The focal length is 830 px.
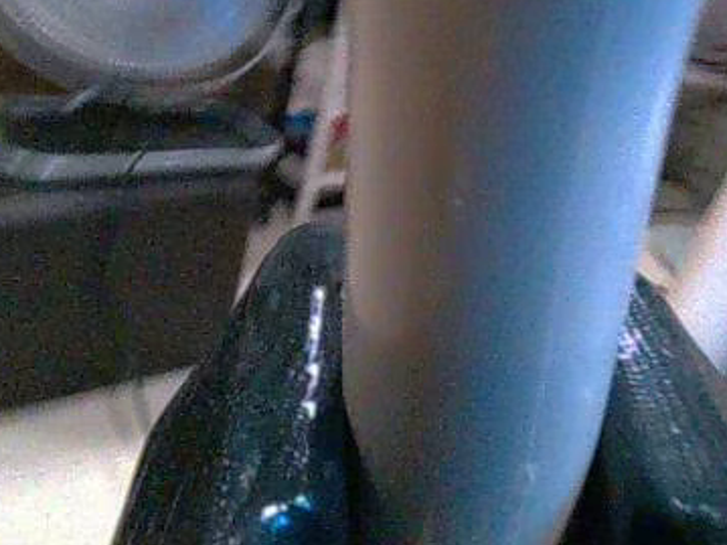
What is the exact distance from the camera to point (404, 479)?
0.204ft

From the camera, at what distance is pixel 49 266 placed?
0.916 m

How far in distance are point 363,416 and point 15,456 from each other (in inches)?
39.44

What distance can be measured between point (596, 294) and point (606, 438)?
1.5 centimetres

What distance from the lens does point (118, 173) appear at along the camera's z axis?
90.7cm

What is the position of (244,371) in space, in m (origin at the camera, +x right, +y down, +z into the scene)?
(-0.009, 0.008, 0.065)

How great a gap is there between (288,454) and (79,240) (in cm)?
91.6

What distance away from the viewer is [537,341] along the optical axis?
55mm

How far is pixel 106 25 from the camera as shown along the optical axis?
91.2 centimetres

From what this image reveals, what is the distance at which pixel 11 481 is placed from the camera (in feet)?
3.085

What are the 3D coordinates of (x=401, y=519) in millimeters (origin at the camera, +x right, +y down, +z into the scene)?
(3, 18, 64)

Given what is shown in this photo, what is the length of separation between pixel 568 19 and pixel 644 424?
3.0cm

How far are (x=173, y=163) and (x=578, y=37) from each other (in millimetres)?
925

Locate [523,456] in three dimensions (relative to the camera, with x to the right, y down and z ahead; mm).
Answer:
(11, 13, 59)

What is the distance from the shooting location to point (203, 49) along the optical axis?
95.1 centimetres

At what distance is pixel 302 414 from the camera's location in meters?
0.063

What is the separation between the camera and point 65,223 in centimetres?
89.6
